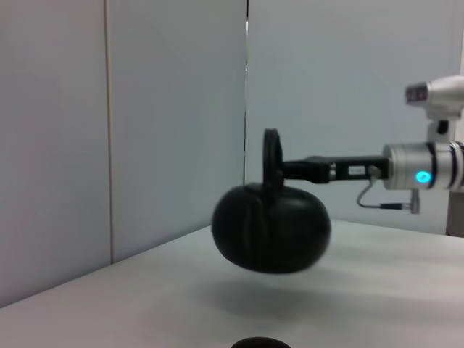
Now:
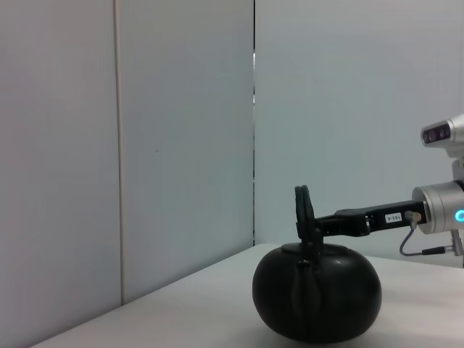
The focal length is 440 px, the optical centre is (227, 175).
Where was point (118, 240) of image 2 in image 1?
[107, 202]
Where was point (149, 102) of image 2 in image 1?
[137, 68]
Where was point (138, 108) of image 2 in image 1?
[126, 73]
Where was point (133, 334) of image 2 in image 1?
[122, 289]
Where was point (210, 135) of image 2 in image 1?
[198, 102]
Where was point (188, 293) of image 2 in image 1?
[174, 254]
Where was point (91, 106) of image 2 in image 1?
[80, 70]
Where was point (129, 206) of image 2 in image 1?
[118, 169]
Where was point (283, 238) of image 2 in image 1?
hidden
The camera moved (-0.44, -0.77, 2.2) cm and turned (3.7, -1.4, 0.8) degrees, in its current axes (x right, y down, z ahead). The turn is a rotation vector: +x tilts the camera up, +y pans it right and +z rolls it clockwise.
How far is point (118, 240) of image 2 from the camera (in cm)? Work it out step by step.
Match in image 1: (107, 202)
Lens distortion: small
Without the rotation = (107, 202) rotated by (-3.7, 1.4, -0.8) degrees = (118, 232)
Parallax in y = 232 - 240 = -8 px, too small to triangulate
Depth ≈ 59.3 cm
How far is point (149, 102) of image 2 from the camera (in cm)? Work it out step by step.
Match in image 1: (137, 68)
Lens distortion: small
Without the rotation = (137, 68) rotated by (-3.7, 1.4, -0.8) degrees = (148, 99)
Parallax in y = 99 - 102 = -3 px, too small to triangulate
Depth ≈ 63.4 cm
